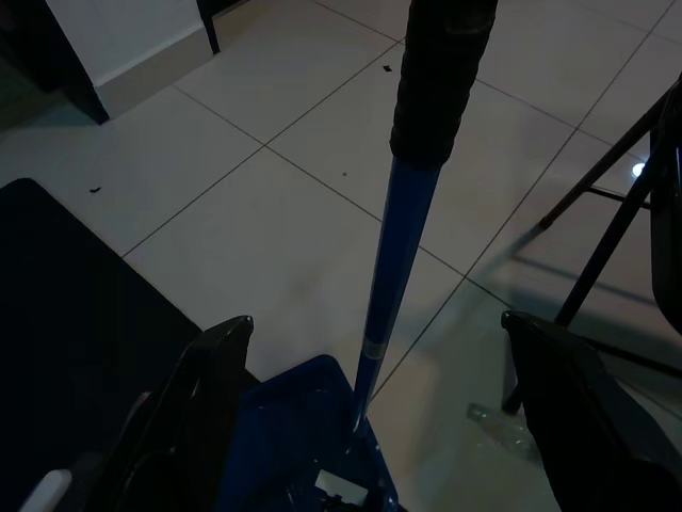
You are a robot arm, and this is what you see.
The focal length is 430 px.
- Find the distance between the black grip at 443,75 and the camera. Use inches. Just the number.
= 2.5
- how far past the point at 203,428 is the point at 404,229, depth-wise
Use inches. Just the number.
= 0.8
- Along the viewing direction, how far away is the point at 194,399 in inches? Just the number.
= 2.9
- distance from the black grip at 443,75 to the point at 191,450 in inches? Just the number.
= 2.8
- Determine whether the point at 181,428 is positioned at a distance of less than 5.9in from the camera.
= yes
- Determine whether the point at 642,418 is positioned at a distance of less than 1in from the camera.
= no
